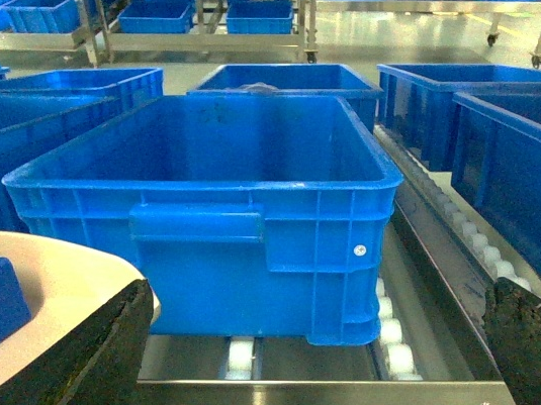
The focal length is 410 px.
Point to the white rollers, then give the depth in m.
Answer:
(391,356), 0.373 m

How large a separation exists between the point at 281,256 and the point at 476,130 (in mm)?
475

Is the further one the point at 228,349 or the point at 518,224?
the point at 518,224

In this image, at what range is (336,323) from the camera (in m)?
0.366

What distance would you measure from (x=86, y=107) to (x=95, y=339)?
2.108ft

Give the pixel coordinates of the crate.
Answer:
(210, 215)

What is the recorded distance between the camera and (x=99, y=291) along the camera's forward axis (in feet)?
0.895

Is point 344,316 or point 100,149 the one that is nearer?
point 344,316

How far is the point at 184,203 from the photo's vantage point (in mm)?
319

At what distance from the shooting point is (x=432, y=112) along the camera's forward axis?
0.770 m

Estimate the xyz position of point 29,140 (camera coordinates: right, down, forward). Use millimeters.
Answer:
(-310, -80, 525)

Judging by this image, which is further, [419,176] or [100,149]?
[419,176]

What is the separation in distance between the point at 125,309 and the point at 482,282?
0.453 meters

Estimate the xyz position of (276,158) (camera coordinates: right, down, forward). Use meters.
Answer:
(0.011, -0.080, 0.736)

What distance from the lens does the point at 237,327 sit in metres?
0.377

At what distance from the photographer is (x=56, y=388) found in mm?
66

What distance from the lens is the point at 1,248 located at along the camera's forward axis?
280mm

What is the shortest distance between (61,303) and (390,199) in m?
0.249

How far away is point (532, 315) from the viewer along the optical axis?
0.277ft
